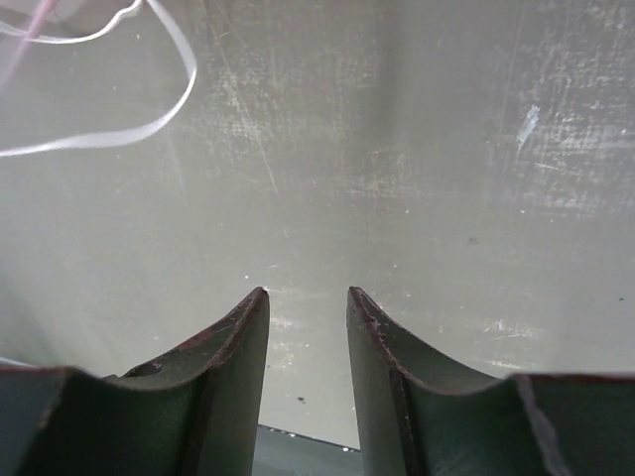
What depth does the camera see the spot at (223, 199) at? Somewhere near 24.9 cm.
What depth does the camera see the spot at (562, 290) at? Somewhere near 21.3 cm.
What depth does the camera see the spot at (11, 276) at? Somewhere near 37.7 cm.
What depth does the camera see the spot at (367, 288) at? Somewhere near 25.3 cm.
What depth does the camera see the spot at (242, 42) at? Somewhere near 19.2 cm.
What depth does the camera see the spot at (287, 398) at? Somewhere near 34.9 cm.
